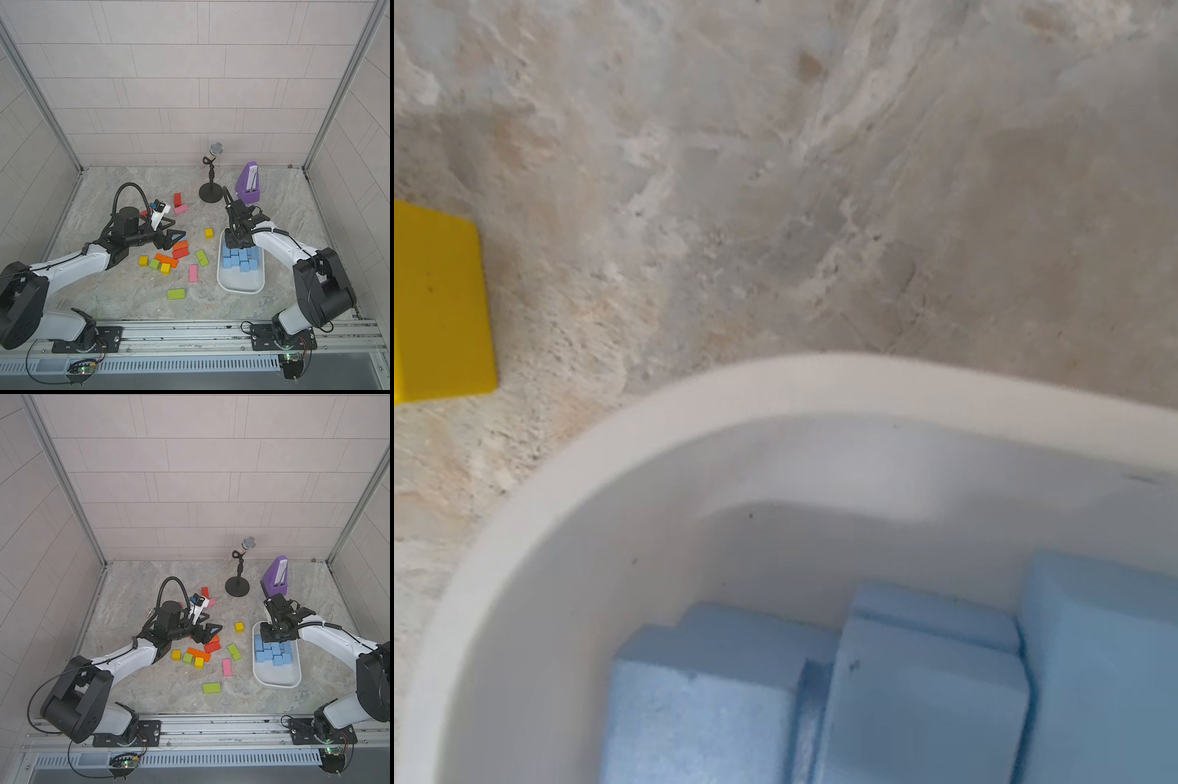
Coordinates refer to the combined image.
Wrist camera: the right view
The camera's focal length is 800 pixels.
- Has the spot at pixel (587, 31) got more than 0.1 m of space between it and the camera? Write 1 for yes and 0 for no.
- 1
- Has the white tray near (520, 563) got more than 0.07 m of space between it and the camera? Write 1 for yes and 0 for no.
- 1
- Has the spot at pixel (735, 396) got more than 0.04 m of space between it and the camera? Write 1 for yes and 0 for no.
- 1
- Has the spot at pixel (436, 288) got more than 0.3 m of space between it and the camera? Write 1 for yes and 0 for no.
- 0
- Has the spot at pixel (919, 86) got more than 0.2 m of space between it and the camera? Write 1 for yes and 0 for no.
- 0
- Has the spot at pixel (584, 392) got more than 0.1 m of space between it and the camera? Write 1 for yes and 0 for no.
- 1
